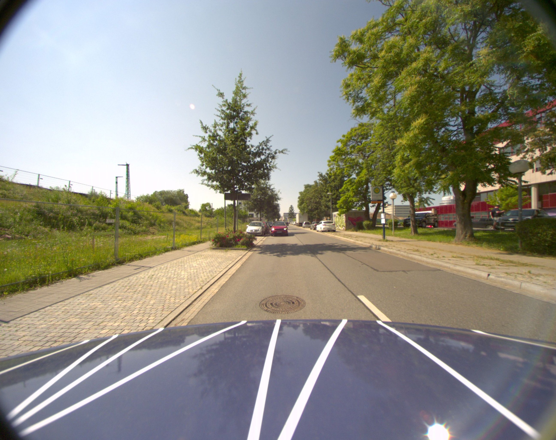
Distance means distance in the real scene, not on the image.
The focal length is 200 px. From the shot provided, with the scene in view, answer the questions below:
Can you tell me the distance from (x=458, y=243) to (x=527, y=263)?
3997mm

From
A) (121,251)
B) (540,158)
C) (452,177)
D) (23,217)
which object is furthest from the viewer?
(23,217)

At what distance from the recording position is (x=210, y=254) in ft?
32.4

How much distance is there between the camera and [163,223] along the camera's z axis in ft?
88.6

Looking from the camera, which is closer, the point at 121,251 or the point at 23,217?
the point at 121,251

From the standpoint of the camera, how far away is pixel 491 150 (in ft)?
28.1

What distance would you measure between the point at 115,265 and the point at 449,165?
14.2m

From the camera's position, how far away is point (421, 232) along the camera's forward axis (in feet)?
54.3

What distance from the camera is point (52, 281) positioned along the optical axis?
4962 mm

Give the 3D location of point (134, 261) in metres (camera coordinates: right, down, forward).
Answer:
(-5.61, 1.51, 7.56)

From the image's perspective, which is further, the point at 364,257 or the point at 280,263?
the point at 364,257

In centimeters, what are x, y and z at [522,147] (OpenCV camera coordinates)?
(826, -255, 664)

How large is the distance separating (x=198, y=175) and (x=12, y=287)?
841 cm

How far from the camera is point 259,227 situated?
21.0 meters

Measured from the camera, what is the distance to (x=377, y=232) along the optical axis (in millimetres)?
19820

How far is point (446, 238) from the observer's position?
1219 cm

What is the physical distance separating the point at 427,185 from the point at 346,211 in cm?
1578

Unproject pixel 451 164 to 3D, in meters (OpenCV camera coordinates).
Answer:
(7.88, -2.65, 8.92)

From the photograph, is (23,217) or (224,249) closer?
(224,249)

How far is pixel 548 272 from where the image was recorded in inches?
207

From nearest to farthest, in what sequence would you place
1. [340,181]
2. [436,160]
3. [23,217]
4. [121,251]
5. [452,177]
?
[121,251] < [452,177] < [436,160] < [23,217] < [340,181]

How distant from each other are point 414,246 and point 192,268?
10972mm

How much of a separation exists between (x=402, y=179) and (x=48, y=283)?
16.1m
